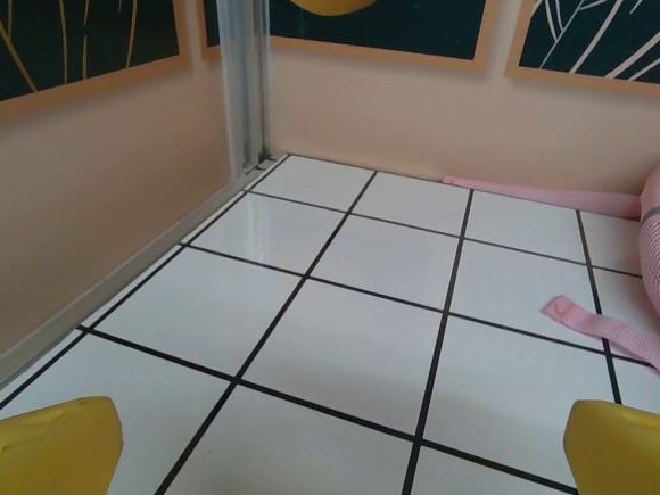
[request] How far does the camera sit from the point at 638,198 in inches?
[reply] 16.4 inches
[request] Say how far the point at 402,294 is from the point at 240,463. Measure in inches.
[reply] 6.2 inches
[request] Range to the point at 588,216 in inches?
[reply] 16.5 inches
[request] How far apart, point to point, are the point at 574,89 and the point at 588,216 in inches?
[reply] 4.7 inches
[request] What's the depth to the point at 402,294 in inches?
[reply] 12.3 inches
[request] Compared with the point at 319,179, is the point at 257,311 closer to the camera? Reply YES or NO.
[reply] YES
